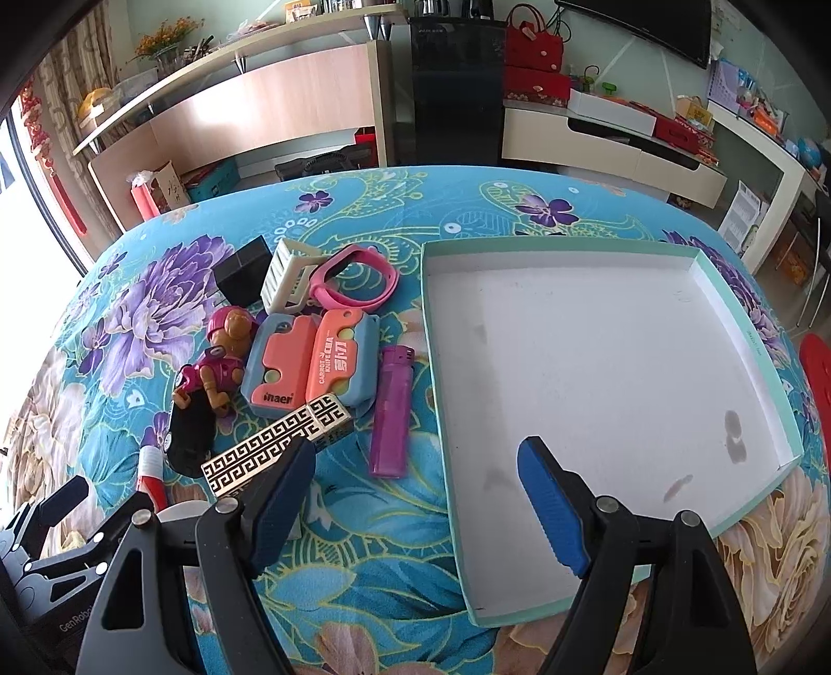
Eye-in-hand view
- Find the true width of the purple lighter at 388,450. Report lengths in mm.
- I'd estimate 19 millimeters.
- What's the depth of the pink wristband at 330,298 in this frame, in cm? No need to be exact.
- Approximately 20 centimeters.
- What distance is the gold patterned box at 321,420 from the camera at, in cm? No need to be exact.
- I'd estimate 15 centimeters.
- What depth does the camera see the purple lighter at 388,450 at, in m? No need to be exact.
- 0.16 meters.
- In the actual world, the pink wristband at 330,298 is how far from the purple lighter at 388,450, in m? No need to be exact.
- Approximately 0.10 meters.
